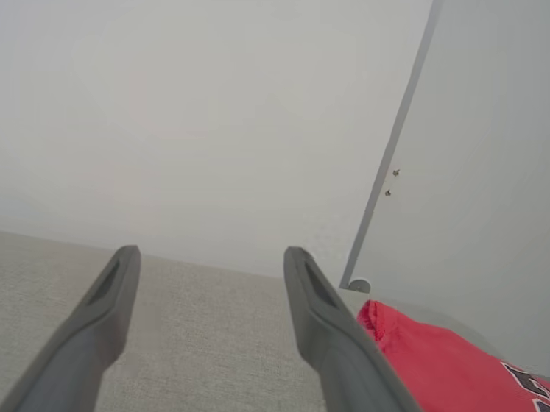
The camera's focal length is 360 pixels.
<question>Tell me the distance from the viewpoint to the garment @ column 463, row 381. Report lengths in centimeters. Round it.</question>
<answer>Close to 32 centimeters.</answer>
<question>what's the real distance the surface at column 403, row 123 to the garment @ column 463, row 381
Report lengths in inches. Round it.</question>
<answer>I get 19 inches.</answer>
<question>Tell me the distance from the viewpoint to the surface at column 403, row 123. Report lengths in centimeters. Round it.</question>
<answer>The surface at column 403, row 123 sits about 69 centimeters away.</answer>
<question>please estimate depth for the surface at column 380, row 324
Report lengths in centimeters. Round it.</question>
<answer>Depth: 37 centimeters.</answer>
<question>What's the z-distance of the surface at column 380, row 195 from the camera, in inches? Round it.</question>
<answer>Approximately 29 inches.</answer>
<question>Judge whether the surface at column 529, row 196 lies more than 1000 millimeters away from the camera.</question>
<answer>no</answer>
